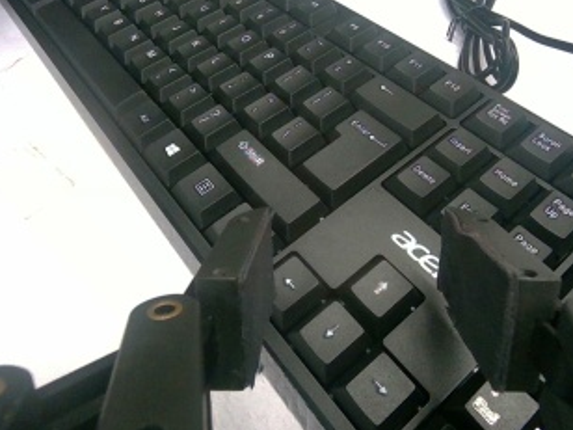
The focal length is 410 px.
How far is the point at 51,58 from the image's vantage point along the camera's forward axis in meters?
0.215

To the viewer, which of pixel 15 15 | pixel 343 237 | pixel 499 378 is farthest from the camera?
pixel 15 15

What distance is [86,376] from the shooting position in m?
0.063

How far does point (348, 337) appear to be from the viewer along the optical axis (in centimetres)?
10.8

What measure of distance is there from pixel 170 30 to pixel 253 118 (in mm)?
80

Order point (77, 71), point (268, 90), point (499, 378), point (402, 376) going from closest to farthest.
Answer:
point (499, 378) → point (402, 376) → point (268, 90) → point (77, 71)

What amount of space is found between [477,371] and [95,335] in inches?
4.72

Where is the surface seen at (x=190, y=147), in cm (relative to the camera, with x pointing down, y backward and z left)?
(-2.5, -15.5, 3.5)

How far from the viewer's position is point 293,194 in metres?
0.136

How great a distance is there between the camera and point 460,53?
200 mm

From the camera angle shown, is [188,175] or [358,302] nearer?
[358,302]

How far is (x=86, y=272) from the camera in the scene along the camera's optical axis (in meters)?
0.155

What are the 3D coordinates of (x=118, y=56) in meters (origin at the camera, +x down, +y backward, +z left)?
(-0.076, -0.203, 0.081)

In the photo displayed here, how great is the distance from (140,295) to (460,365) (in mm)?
107

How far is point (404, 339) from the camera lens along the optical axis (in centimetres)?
10.8

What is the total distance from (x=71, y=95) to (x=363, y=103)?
151mm

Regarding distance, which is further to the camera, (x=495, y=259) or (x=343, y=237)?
(x=343, y=237)

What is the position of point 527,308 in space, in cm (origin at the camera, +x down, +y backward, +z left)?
(1.6, -6.5, -4.1)

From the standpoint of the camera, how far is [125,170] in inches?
7.01

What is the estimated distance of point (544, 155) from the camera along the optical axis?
0.129 meters

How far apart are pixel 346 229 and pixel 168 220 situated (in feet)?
0.228

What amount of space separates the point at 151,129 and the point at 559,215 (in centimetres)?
14.8
